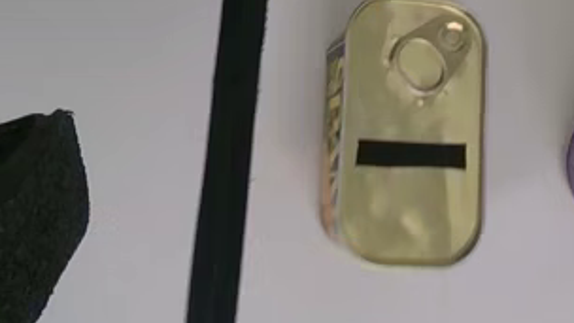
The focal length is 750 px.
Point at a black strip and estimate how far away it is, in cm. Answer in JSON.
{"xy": [388, 153], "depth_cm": 27.1}
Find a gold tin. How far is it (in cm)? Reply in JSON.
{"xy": [401, 204], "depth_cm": 27.1}
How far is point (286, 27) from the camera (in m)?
0.31
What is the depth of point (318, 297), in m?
0.30
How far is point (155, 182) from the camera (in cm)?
29.3
